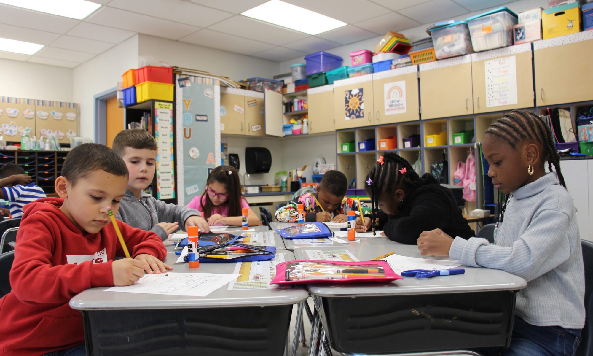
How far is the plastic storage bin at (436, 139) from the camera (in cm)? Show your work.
Opposite edges: (424, 141), (447, 137)
Actual size ≈ 24.8 cm
Size in the image = √((447 − 424)² + (141 − 137)²) = 23 px
Focal length ≈ 410 px
Depth = focal length × actual size / size in the image = 410 × 24.8 / 23 = 442.1 cm
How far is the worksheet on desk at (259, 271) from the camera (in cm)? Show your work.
Opposite edges: (228, 289), (283, 253)
Actual size ≈ 18.6 cm
Size in the image = √((283 − 228)² + (289 − 253)²) = 66 px
Depth = focal length × actual size / size in the image = 410 × 18.6 / 66 = 115.5 cm
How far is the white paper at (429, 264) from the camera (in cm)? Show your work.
Opposite edges: (381, 259), (456, 267)
Actual size ≈ 23.1 cm
Size in the image = √((456 − 381)² + (267 − 259)²) = 75 px
Depth = focal length × actual size / size in the image = 410 × 23.1 / 75 = 126.3 cm
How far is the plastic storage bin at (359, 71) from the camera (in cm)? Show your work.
Opposite edges: (348, 72), (373, 67)
Actual size ≈ 32.2 cm
Size in the image = √((373 − 348)² + (72 − 67)²) = 25 px
Depth = focal length × actual size / size in the image = 410 × 32.2 / 25 = 528.1 cm
